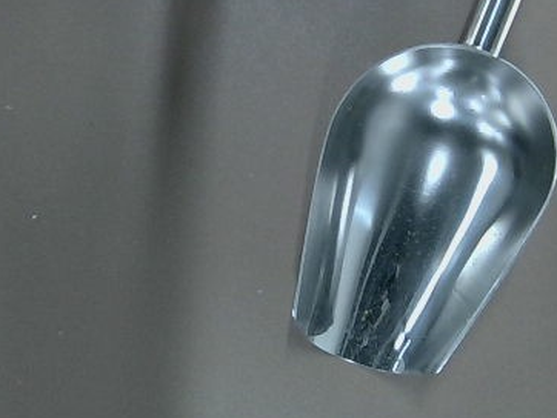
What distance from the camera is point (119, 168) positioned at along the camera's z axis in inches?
13.15

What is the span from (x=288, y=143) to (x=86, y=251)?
0.351 feet

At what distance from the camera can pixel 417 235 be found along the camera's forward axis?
0.31 metres

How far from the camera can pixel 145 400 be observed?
13.06 inches

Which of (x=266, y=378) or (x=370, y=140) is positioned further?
(x=266, y=378)

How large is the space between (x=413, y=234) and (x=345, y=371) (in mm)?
75

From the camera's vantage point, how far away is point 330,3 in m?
0.34

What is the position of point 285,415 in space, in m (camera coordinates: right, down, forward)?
(0.003, 0.096, 0.334)

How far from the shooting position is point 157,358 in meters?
0.33

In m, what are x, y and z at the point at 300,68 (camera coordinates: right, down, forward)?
(0.011, -0.067, 0.339)

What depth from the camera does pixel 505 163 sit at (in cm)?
30.3

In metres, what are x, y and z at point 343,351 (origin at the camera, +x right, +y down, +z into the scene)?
(0.030, 0.065, 0.325)

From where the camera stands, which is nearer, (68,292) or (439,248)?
(439,248)

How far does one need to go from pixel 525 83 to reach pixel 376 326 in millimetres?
122

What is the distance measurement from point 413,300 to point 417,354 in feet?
0.08

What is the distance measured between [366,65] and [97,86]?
0.13 m

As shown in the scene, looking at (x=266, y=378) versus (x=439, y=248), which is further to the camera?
(x=266, y=378)

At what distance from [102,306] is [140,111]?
0.305ft

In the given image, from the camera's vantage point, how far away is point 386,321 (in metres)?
0.32

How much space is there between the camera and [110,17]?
0.34 m

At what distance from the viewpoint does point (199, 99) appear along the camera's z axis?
33.6 cm
